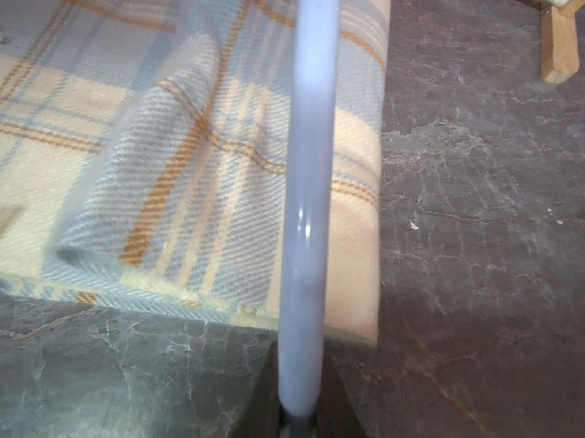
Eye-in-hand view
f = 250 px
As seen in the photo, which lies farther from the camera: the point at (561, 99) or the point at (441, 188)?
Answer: The point at (561, 99).
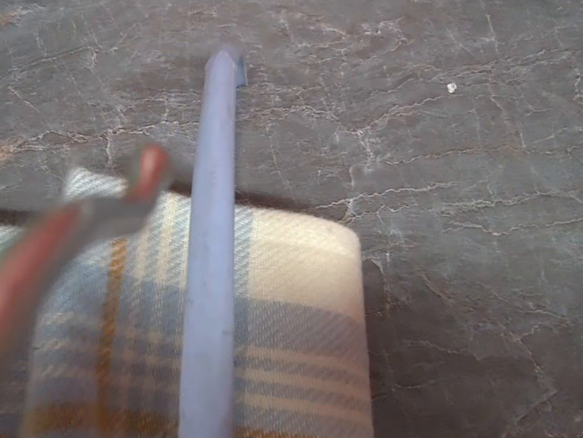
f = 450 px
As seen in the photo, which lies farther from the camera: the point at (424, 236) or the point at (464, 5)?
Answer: The point at (464, 5).
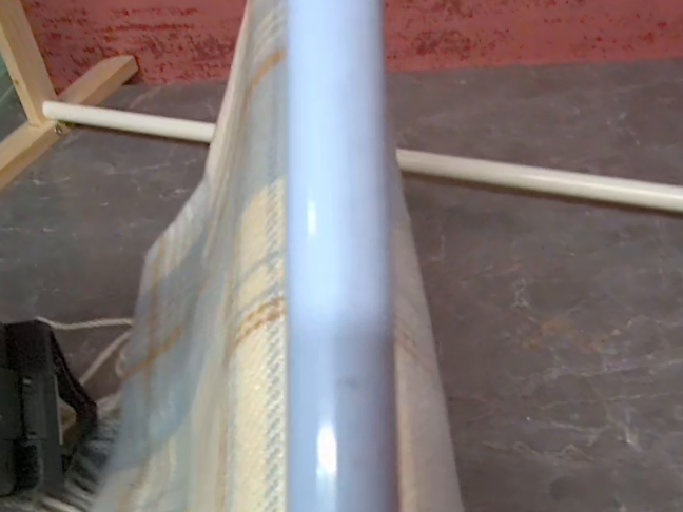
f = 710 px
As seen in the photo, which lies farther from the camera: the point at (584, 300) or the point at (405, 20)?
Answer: The point at (405, 20).
